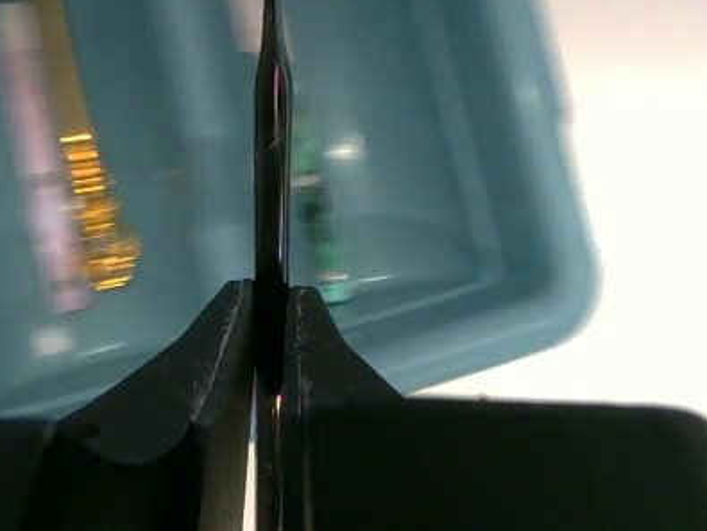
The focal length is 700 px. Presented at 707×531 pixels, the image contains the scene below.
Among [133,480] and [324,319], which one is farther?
[324,319]

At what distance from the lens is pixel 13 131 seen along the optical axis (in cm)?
28.8

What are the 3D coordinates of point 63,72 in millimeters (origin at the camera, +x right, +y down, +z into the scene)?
(-128, -85, 295)

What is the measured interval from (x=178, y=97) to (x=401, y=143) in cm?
11.9

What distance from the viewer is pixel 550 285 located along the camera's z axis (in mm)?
277

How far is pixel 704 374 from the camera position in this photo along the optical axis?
40.7 centimetres

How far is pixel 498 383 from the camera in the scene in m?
0.368

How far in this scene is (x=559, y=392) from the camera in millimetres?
379

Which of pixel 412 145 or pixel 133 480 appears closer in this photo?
pixel 133 480

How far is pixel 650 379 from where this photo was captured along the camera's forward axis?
39.6 centimetres

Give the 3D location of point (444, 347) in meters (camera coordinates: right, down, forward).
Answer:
(0.033, 0.029, 0.259)

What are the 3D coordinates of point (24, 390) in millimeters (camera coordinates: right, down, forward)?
(-132, 50, 273)

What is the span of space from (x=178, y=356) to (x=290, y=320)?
26 mm

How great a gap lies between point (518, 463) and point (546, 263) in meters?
0.253

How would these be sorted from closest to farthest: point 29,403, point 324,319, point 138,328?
point 324,319 → point 29,403 → point 138,328

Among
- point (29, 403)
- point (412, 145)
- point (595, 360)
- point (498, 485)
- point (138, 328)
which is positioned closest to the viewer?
point (498, 485)

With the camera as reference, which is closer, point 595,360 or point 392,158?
point 392,158

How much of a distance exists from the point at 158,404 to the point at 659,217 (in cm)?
37.9

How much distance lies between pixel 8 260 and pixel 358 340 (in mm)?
154

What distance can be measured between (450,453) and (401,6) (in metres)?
0.307

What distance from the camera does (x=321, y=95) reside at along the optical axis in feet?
1.094

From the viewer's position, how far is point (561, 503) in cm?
3.3

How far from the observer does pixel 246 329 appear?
0.385ft
